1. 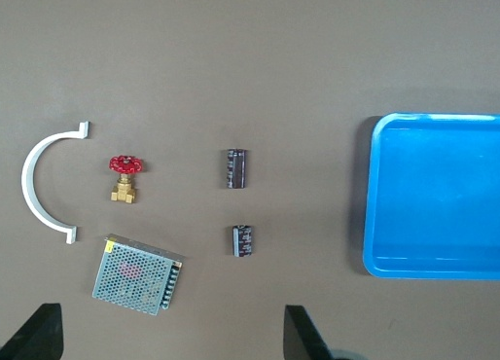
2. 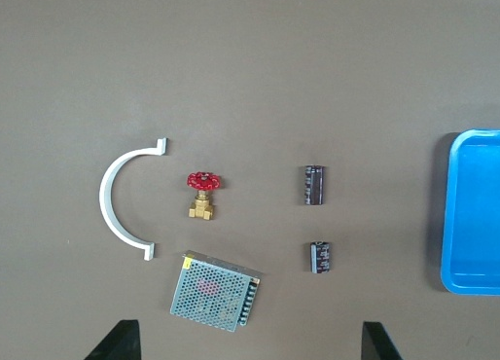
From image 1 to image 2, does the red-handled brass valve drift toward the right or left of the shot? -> right
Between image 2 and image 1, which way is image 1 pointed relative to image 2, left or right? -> right
